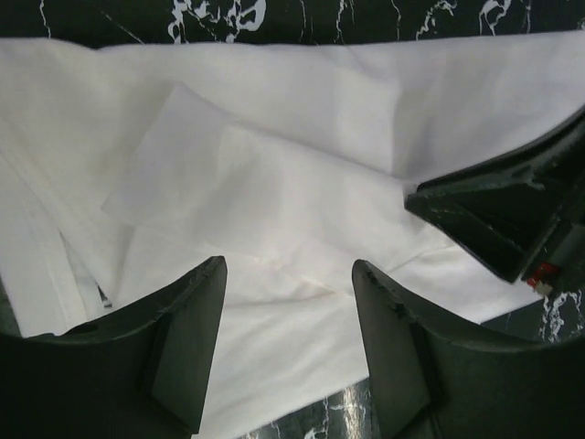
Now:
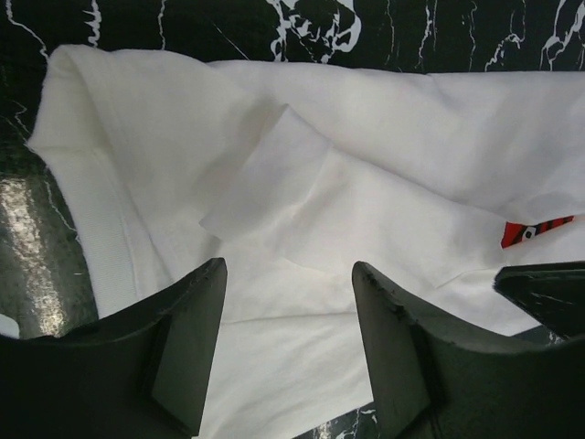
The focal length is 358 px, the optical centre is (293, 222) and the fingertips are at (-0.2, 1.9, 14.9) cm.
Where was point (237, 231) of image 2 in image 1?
[148, 217]
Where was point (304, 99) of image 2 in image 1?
[205, 78]
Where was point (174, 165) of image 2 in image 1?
[67, 153]
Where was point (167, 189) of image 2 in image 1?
[66, 178]
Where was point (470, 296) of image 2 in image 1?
[434, 278]
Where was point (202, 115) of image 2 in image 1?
[93, 100]
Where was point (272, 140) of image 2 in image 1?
[167, 119]
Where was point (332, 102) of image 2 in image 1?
[238, 80]
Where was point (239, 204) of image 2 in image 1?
[144, 188]
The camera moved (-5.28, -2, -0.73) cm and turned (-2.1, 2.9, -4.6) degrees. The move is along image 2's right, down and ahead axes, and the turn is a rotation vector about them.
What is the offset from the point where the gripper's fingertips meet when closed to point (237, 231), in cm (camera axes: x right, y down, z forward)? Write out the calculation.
Same point in image 1: (148, 217)
Lens distortion: small
Corrected for the turn = (148, 217) rotated by (2.1, -2.9, 4.6) degrees = (128, 191)
Parallax in x = 128 - 237 = -109 px
Pixels from centre = 128 - 293 = -165 px
Depth = (focal length * move right - pixels from centre * move ahead) / parallax = (358 * (-5.28) - (-165) * (-0.73)) / (-109) = (-1890.24 - 120.45) / (-109) = -2010.69 / (-109) = 18.4 cm
Right of the camera = (x - centre x) * depth / focal length = (237 - 293) * 18.4 / 358 = -2.9 cm
Down from the camera = (y - centre y) * depth / focal length = (231 - 222) * 18.4 / 358 = 0.5 cm
From the fingertips = (right, down, depth) - fingertips = (-2.9, 0.5, 18.4) - (-0.2, 1.9, 14.9) = (-2.7, -1.4, 3.5) cm
Would closing now pinch that exact spot? no
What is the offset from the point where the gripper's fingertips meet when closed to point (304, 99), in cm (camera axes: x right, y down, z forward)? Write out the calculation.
Same point in image 1: (205, 78)
Lens distortion: small
Corrected for the turn = (205, 78) rotated by (2.1, -2.9, 4.6) degrees = (197, 53)
Parallax in x = 197 - 304 = -107 px
Pixels from centre = 197 - 293 = -96 px
Depth = (focal length * move right - pixels from centre * move ahead) / parallax = (358 * (-5.28) - (-96) * (-0.73)) / (-107) = (-1890.24 - 70.08) / (-107) = -1960.32 / (-107) = 18.3 cm
Right of the camera = (x - centre x) * depth / focal length = (304 - 293) * 18.3 / 358 = 0.6 cm
Down from the camera = (y - centre y) * depth / focal length = (99 - 222) * 18.3 / 358 = -6.3 cm
From the fingertips = (right, down, depth) - fingertips = (0.6, -6.3, 18.3) - (-0.2, 1.9, 14.9) = (0.8, -8.2, 3.4) cm
Would closing now pinch that exact spot? no
